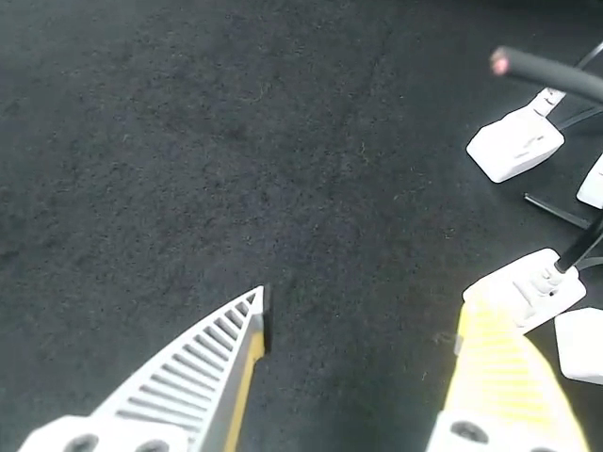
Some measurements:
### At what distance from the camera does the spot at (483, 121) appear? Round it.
27 cm

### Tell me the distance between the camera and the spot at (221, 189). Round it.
23 cm

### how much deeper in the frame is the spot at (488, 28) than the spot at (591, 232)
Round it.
17 cm

